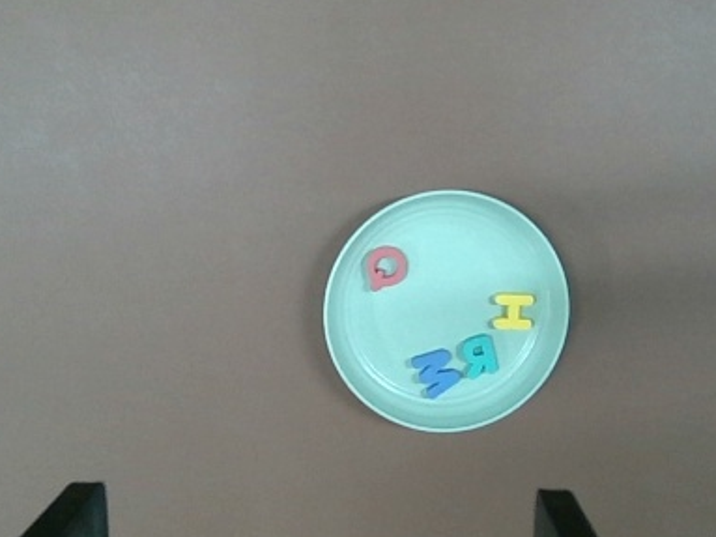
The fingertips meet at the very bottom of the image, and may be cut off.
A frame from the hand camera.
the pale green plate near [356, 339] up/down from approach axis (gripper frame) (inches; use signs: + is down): 1.9
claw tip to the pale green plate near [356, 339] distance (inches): 17.1
